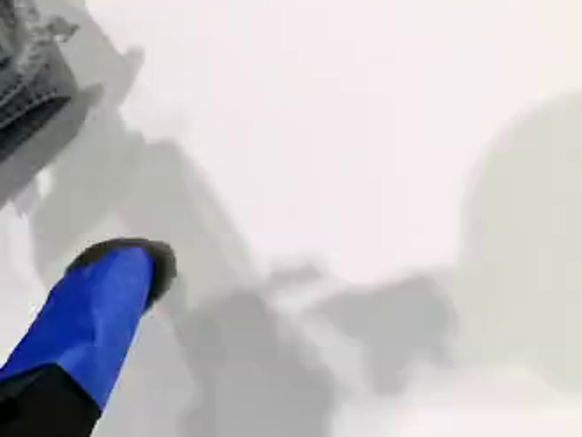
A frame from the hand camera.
Tell me the distance between the camera and the spot at [358, 326]. Give it in inches. Return JSON. Answer: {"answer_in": 6.2}
Measure how far the spot at [345, 126] and the spot at [476, 43] are from each other. Give it in inches. Return JSON. Answer: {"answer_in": 1.1}
Give me the direct distance from the spot at [282, 57] to the spot at [230, 101]. Give it in inches. Return JSON. Answer: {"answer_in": 0.6}
Along the viewing direction, how far away is the spot at [282, 57]? Give it in inches. Return JSON. Answer: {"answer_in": 5.9}
Is the spot at [476, 43] nearer to the camera than the spot at [303, 411], or the other way round? Return JSON. Answer: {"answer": "spot at [476, 43]"}
Report the depth value at the spot at [230, 101]. Give it in inches. Return JSON. Answer: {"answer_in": 6.1}
